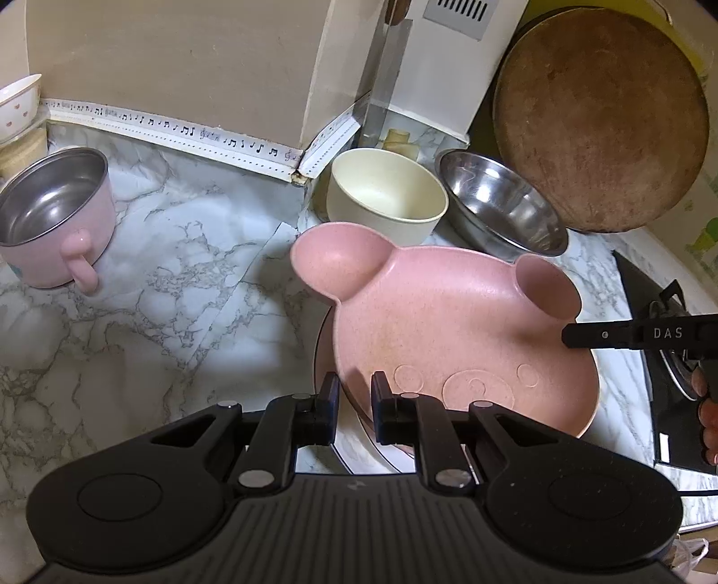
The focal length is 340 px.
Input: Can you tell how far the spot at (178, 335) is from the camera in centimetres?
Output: around 21.5 cm
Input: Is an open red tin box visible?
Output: no
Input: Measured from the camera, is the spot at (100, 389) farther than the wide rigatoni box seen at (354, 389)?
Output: not in the image
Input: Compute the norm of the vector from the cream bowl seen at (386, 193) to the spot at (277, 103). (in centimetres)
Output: around 15.7 cm
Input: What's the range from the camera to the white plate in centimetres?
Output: around 15.1 cm
